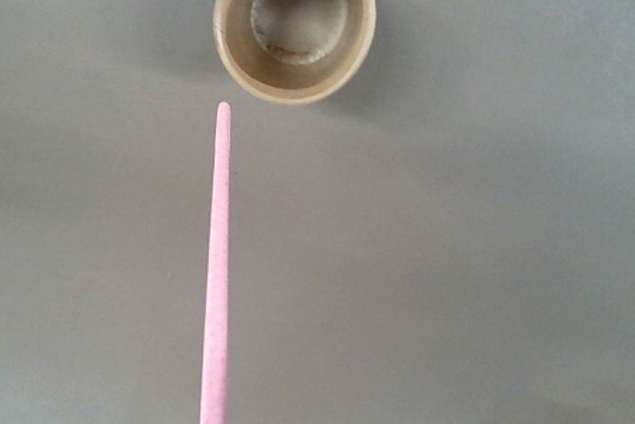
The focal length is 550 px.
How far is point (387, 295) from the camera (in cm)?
49.2
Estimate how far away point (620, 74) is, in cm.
39.3
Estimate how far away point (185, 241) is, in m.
0.481
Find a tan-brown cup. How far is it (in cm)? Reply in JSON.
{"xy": [293, 12], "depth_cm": 38.0}
